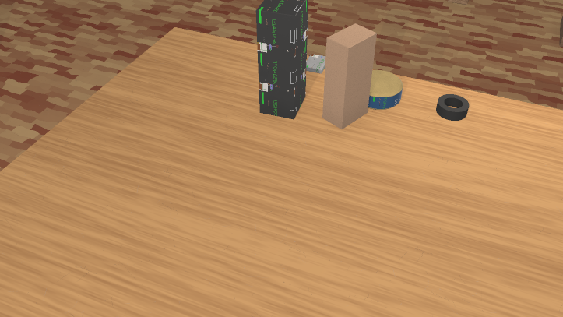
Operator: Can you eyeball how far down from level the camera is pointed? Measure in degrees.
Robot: 42
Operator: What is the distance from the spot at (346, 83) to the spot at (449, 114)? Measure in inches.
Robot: 8
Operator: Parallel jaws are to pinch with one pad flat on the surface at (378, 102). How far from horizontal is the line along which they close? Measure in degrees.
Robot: 0
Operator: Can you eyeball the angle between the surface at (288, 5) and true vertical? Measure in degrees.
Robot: 90
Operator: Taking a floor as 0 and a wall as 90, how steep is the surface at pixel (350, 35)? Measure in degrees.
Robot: 0
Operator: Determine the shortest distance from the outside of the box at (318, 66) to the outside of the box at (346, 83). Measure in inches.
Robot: 4
